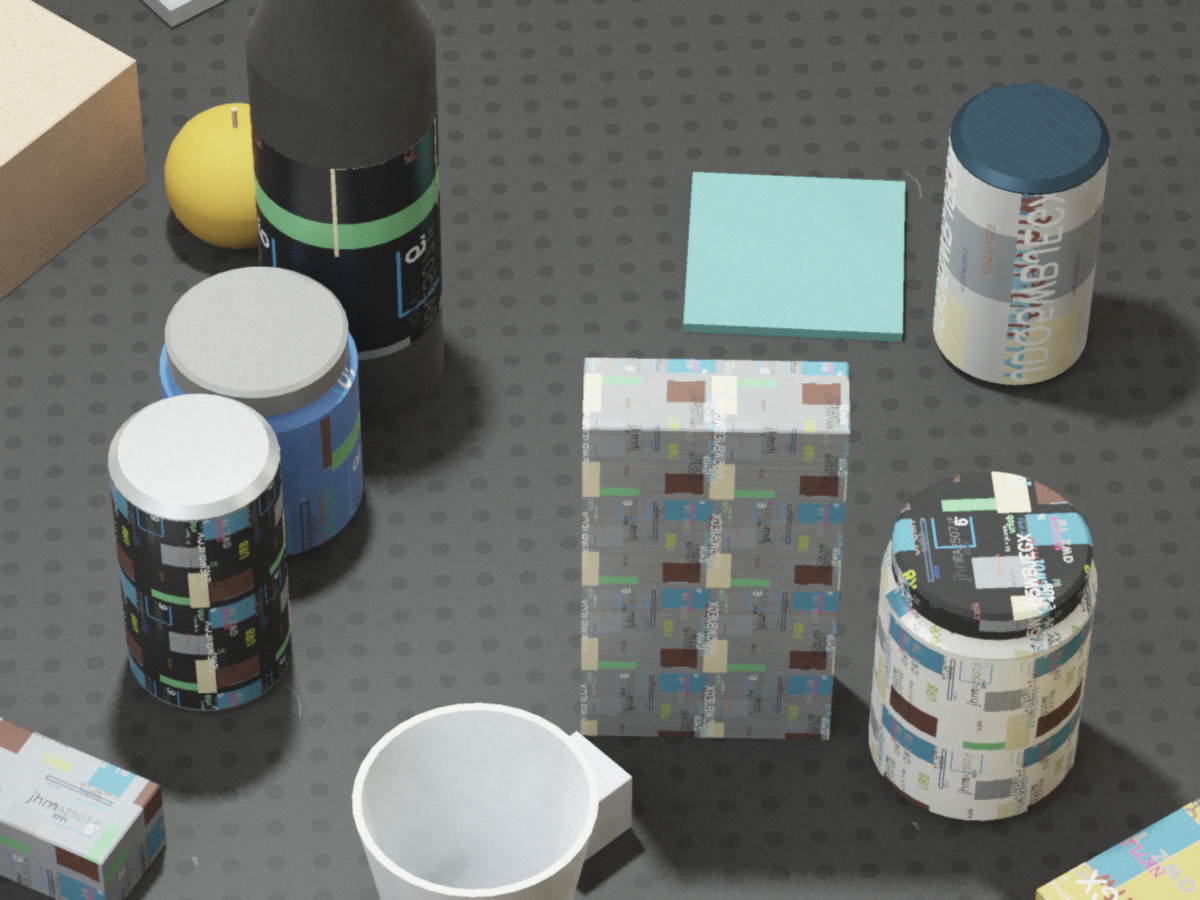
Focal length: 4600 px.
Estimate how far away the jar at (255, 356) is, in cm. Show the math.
Physical span ≈ 11.3 cm
Edges: (198, 284), (362, 490)
Span in the image = √((362 − 198)² + (490 − 284)²) = 263 px
Distance from the camera = focal length × physical span / span in the image = 4600 × 11.3 / 263 = 197.6 cm
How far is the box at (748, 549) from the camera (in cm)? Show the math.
Physical span ≈ 9.8 cm
Edges: (582, 546), (841, 551)
Span in the image = √((841 − 582)² + (551 − 546)²) = 259 px
Distance from the camera = focal length × physical span / span in the image = 4600 × 9.8 / 259 = 174.1 cm
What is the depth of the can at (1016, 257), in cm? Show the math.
Physical span ≈ 13.3 cm
Edges: (1002, 385), (1036, 84)
Span in the image = √((1036 − 1002)² + (385 − 84)²) = 303 px
Distance from the camera = focal length × physical span / span in the image = 4600 × 13.3 / 303 = 201.9 cm
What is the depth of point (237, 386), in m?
1.82
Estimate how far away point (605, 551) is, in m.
1.75
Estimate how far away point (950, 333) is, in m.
1.96
